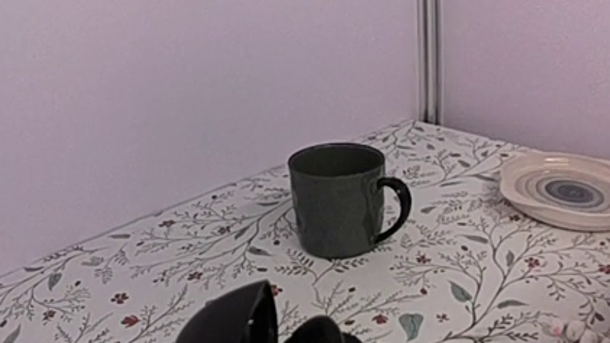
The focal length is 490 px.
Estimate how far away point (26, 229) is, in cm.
48.0
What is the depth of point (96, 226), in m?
0.537
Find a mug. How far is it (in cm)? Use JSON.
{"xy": [332, 210], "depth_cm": 43.6}
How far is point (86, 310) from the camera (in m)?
0.414
